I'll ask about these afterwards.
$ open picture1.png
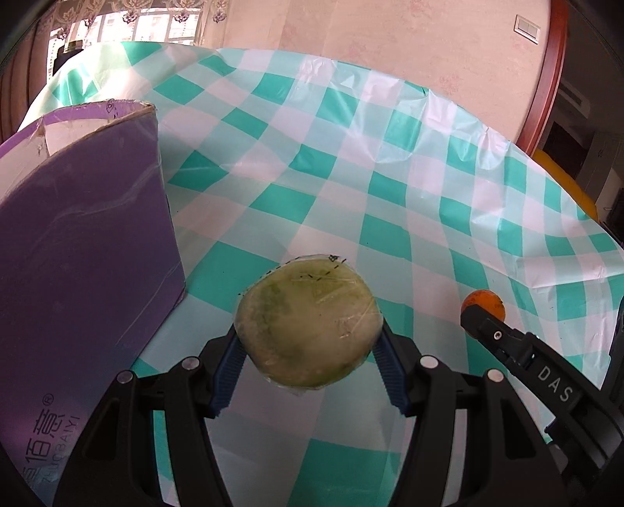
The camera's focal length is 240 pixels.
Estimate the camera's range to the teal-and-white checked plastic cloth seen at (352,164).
33.6 centimetres

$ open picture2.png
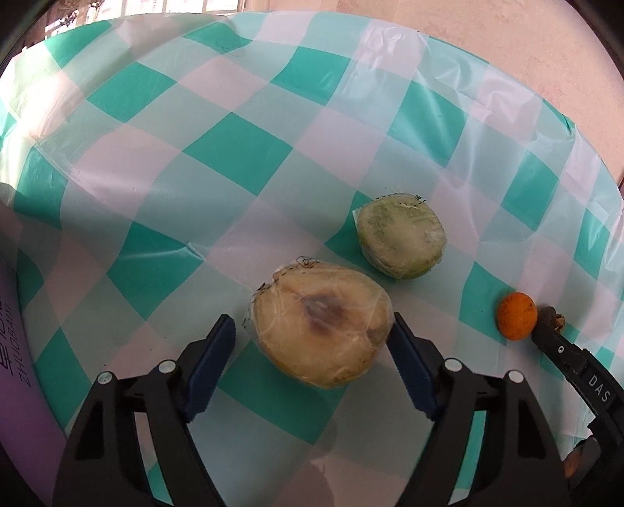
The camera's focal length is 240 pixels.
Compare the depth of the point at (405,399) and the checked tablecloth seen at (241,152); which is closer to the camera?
the point at (405,399)

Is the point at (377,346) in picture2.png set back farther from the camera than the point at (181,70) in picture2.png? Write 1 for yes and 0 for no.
0

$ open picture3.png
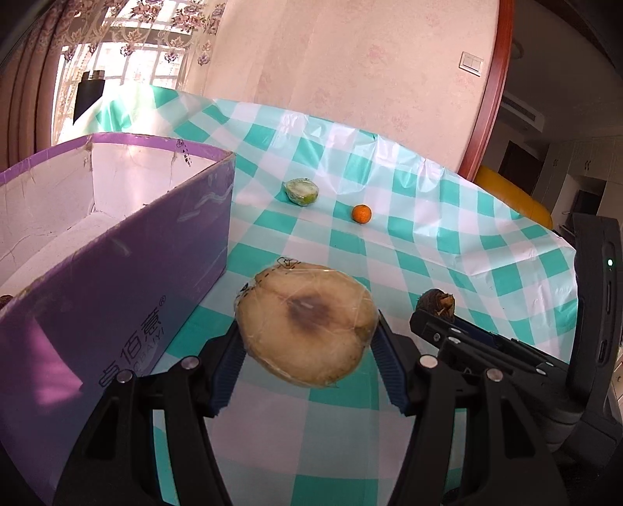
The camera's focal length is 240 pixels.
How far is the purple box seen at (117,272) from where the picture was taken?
7.4 centimetres

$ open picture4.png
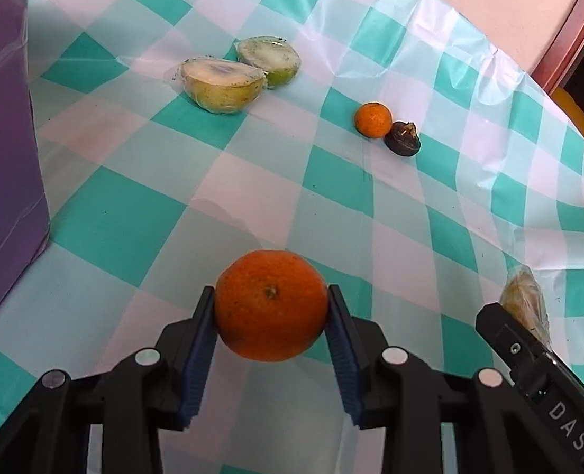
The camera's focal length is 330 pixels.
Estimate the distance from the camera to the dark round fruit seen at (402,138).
30.4 centimetres

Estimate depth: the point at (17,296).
9.9 centimetres

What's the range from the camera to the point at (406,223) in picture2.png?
14.5 centimetres

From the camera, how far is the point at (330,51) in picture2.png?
15.9 centimetres

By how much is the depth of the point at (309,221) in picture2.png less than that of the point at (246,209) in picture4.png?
2.9 centimetres

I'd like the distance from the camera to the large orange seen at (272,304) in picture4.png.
9.9 centimetres

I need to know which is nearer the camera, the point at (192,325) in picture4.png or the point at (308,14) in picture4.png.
the point at (192,325) in picture4.png

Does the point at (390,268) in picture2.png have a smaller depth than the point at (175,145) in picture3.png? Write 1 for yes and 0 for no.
1

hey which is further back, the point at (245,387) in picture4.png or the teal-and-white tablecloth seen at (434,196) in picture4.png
the teal-and-white tablecloth seen at (434,196) in picture4.png

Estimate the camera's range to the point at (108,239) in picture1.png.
6.6 centimetres

